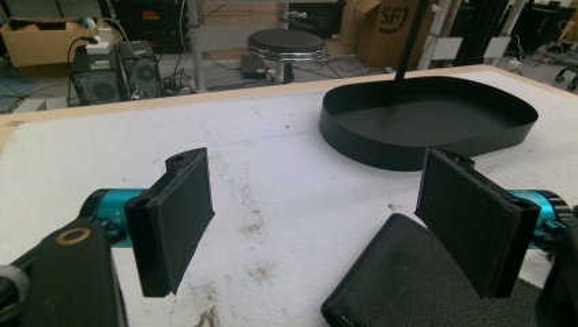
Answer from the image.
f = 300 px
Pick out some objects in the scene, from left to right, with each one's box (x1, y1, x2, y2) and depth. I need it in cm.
brown cardboard box: [0, 18, 98, 67]; 171.6 cm
black computer tower: [71, 46, 128, 105]; 120.4 cm
black computer tower: [110, 0, 188, 53]; 216.9 cm
black computer tower: [119, 41, 161, 99]; 141.2 cm
round black stool: [248, 29, 327, 83]; 107.3 cm
black computer tower: [289, 0, 345, 40]; 268.8 cm
black oval tray: [319, 76, 538, 172]; 37.6 cm
black leather case: [322, 214, 540, 327]; 19.0 cm
brown cardboard box: [339, 0, 361, 54]; 275.5 cm
brown cardboard box: [356, 0, 435, 69]; 236.6 cm
black computer tower: [508, 4, 575, 53]; 328.6 cm

